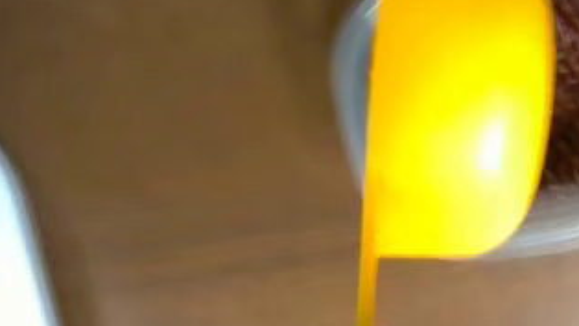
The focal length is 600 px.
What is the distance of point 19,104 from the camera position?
36.3cm

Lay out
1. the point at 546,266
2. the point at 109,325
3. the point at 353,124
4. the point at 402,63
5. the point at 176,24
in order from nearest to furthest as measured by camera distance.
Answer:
the point at 402,63 → the point at 353,124 → the point at 546,266 → the point at 176,24 → the point at 109,325

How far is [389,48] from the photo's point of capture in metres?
0.093

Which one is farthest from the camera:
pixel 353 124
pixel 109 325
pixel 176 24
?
pixel 109 325

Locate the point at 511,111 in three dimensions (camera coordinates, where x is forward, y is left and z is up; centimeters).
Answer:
(9.2, -3.6, 0.8)

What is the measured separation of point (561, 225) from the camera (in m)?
0.232

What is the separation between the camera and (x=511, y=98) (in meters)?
0.092

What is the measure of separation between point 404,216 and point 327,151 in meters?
0.225

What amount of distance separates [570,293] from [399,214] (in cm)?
24.5

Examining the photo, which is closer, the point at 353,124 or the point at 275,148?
the point at 353,124

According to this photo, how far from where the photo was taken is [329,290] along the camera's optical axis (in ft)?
1.076

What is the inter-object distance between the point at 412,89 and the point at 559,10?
19.4 cm

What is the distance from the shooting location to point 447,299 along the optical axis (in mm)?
313

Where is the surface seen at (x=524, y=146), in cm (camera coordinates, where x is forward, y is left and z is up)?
(9.4, -3.8, 0.3)

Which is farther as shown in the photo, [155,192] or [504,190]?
[155,192]

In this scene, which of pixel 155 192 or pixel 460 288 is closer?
pixel 460 288

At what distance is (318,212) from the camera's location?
32.6cm

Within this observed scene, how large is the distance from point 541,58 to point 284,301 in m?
0.261

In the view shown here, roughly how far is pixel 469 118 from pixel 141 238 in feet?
0.939

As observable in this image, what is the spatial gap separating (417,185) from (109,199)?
28.6 centimetres

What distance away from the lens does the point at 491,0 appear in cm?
9.3

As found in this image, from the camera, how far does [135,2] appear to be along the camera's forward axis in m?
0.342

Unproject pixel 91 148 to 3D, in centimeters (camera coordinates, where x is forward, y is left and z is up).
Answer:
(35.4, 10.9, 0.9)
